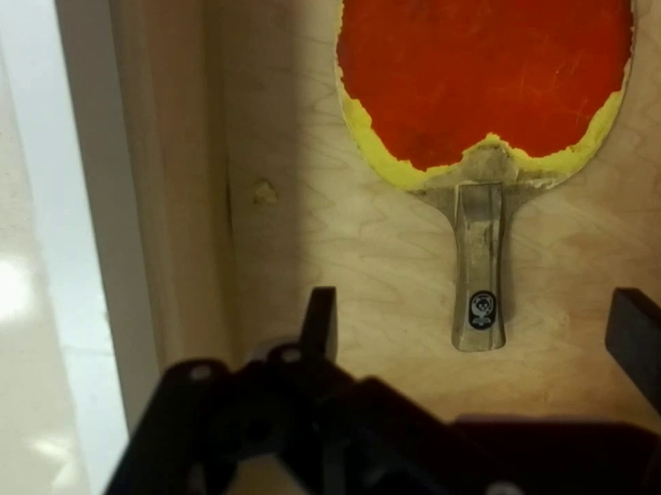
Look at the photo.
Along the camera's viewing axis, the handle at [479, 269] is 28.0 cm out.
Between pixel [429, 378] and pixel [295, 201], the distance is 14.8 cm.
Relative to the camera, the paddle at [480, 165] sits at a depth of 26.2 cm.
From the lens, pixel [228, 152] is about 28.0 cm away.
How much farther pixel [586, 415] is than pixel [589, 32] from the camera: 9.8 cm.
